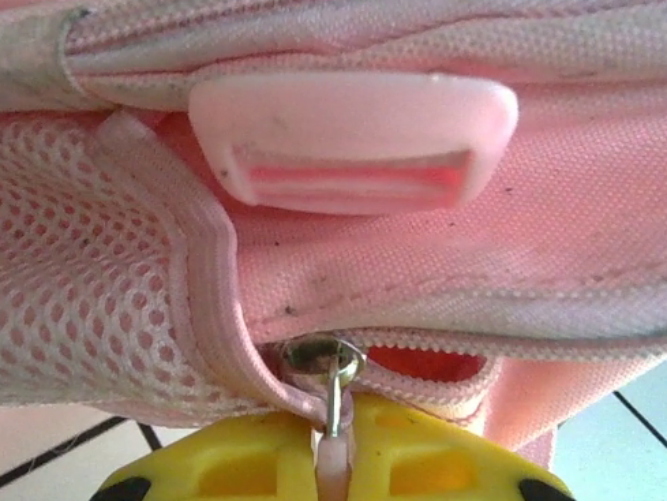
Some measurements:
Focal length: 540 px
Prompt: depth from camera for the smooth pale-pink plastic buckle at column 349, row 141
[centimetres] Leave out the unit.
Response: 6.1

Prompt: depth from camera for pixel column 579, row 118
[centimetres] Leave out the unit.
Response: 6.8

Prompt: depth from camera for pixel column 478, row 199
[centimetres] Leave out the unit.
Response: 7.2

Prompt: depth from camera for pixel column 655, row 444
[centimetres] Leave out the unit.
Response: 26.4

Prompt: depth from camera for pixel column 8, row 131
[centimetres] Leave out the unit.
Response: 6.5

